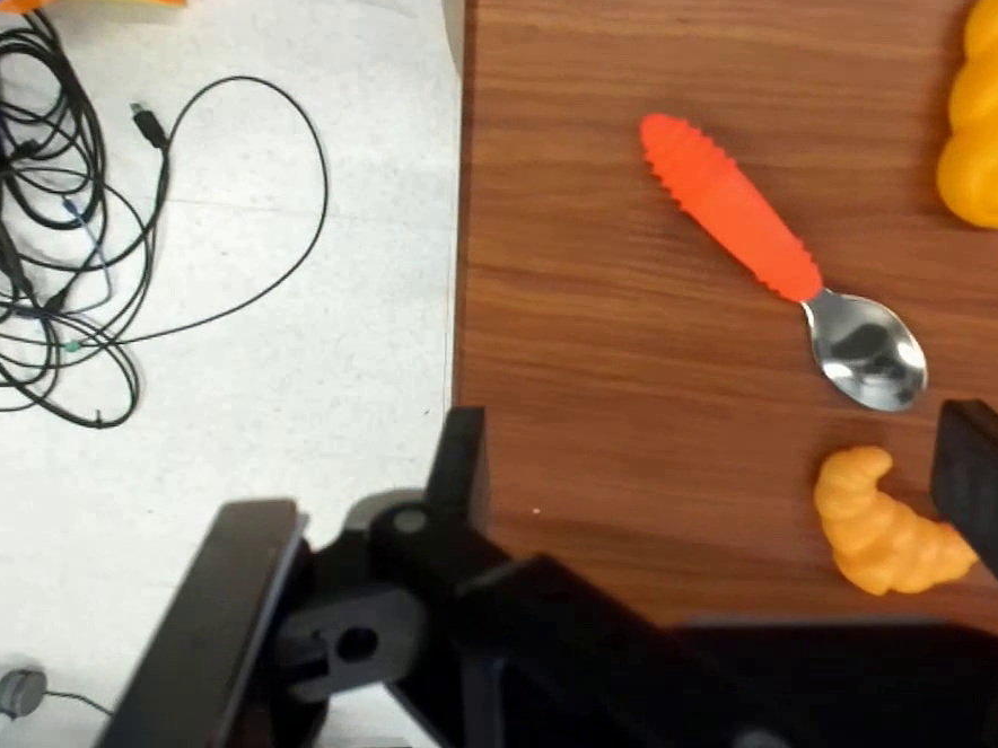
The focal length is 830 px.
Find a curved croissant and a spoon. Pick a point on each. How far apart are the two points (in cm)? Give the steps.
Curved croissant: at (903, 552), depth ≈ 30.0 cm
Spoon: at (863, 343), depth ≈ 29.3 cm
Gap across the image ≈ 7.8 cm
Depth gap = 30.0 − 29.3 = 0.7 cm
Straight-line distance = √(gap across the image² + depth gap²) = √(7.8² + 0.7²) = 7.8 cm
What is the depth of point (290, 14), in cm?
106.4
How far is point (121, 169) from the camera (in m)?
1.148
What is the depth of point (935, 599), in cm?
32.5
